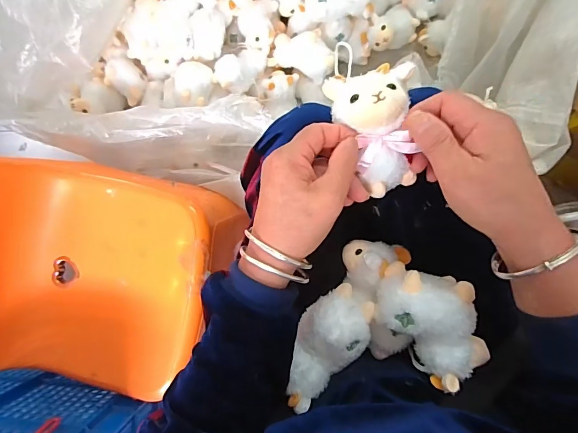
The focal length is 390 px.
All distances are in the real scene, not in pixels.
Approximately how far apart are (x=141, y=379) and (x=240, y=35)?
0.672 meters

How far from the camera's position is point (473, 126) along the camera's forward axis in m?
0.293

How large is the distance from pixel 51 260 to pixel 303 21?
635mm

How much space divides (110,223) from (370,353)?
1.369 ft

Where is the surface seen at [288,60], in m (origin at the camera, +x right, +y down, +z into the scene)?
(-0.004, -0.298, 0.782)

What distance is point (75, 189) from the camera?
0.559m

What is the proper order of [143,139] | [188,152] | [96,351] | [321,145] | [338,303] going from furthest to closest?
1. [188,152]
2. [143,139]
3. [96,351]
4. [338,303]
5. [321,145]

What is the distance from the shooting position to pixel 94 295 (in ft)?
1.906

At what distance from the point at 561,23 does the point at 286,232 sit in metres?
0.529

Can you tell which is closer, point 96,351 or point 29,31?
point 96,351

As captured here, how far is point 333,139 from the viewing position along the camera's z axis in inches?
13.01

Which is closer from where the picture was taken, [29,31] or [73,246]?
[73,246]

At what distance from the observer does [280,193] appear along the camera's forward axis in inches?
11.89

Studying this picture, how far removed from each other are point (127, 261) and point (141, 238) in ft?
0.153

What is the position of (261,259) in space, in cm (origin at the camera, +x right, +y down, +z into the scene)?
(-2.3, 3.6, 30.9)

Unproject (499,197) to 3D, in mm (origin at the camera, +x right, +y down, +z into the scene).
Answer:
(144, -12, 279)

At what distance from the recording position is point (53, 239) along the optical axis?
0.568m

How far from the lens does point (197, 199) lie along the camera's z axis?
56.6 cm

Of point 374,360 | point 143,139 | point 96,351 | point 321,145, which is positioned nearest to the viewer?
point 321,145

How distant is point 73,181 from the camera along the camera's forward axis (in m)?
0.554

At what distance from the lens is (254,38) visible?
0.765 metres

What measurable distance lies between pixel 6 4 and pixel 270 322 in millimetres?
673

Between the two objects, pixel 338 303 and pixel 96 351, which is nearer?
pixel 338 303
